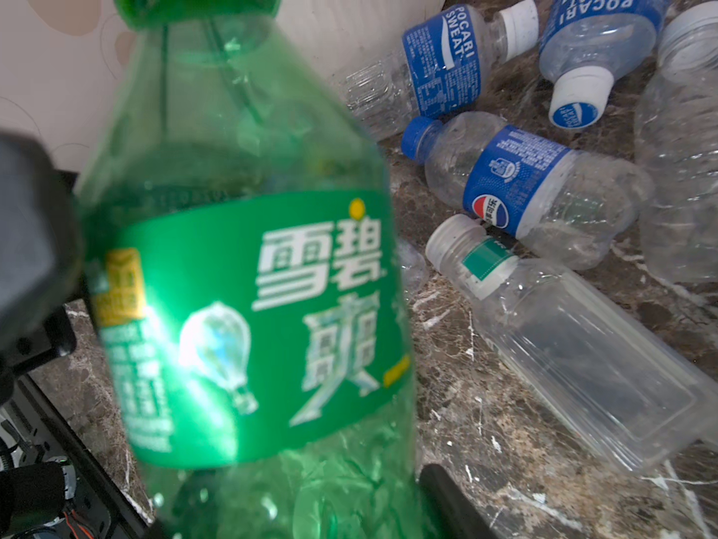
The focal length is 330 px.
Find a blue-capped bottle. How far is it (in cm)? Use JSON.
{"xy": [561, 197], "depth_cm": 19.1}
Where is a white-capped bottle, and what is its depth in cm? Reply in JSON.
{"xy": [637, 401], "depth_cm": 15.5}
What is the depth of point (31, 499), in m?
0.356
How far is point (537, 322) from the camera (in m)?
0.187
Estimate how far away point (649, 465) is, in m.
0.149
